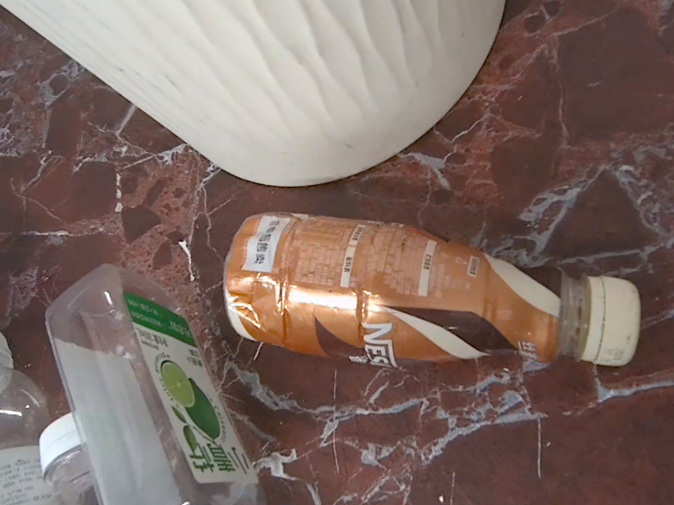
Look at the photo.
true length of the brown-label bottle at (344, 288): 16.3 cm
